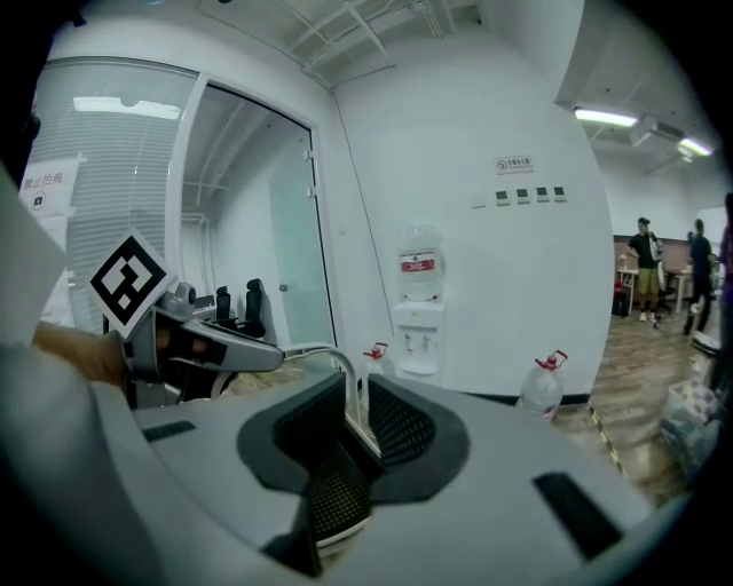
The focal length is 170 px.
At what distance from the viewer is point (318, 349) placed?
0.20 metres

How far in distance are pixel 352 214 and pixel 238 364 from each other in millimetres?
1341

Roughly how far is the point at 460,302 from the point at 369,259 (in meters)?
0.71

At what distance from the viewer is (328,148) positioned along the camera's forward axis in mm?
1147

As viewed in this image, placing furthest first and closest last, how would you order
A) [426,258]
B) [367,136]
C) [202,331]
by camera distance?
[367,136], [426,258], [202,331]

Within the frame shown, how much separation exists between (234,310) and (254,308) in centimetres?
123.4

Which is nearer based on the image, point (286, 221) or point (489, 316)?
point (489, 316)

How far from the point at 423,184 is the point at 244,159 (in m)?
2.81

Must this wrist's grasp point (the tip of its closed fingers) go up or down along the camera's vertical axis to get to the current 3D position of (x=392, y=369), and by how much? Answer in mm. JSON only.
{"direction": "down", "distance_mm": 488}

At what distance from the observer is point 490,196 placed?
810 millimetres

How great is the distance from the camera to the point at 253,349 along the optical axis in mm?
146

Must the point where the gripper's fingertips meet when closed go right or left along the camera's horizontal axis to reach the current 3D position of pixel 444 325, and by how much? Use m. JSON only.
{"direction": "right", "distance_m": 0.505}

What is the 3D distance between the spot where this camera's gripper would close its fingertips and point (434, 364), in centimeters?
100.1

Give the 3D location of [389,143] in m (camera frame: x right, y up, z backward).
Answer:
(0.208, 1.085, -1.033)

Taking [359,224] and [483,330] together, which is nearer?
[483,330]

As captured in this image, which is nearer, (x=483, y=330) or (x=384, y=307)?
(x=483, y=330)

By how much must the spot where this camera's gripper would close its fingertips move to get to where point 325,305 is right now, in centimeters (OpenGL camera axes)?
(-25.6, -4.6, -114.8)

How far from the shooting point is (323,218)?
1161 millimetres

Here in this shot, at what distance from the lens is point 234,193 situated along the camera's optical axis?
2.31 m

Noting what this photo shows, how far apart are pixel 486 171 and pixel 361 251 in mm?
1010

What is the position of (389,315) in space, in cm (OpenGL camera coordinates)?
(21.4, -18.0, -129.2)

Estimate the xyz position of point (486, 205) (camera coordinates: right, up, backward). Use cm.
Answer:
(74.0, 51.3, -83.7)

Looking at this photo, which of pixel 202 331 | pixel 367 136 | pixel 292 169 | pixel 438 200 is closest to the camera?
pixel 202 331

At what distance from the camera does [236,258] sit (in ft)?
8.25

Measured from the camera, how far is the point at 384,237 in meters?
1.21

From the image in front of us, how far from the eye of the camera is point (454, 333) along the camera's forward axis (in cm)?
107.8

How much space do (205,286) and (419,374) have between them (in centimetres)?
430.9
